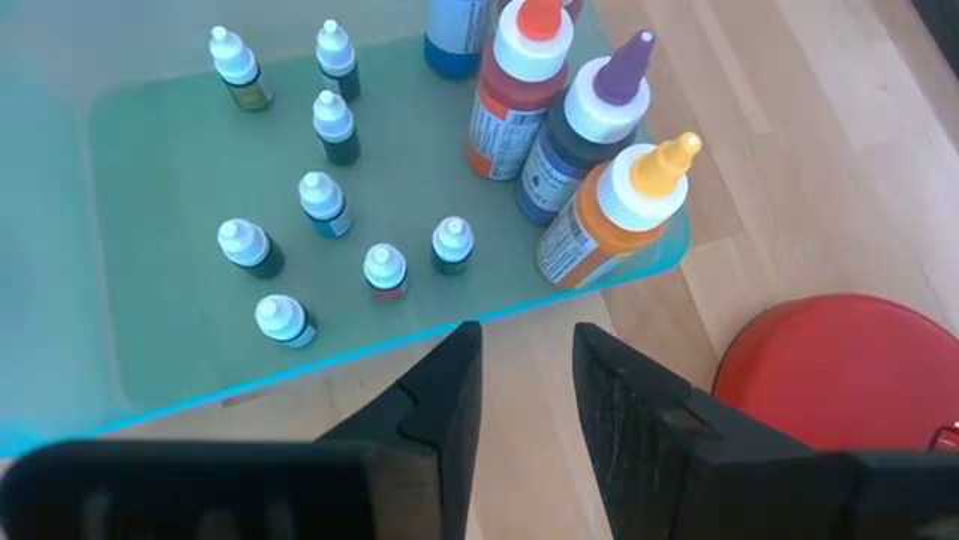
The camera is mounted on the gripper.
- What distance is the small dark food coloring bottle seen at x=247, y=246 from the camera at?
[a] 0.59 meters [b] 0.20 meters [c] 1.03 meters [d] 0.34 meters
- [b]
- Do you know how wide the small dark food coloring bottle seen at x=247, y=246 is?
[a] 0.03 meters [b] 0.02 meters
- [b]
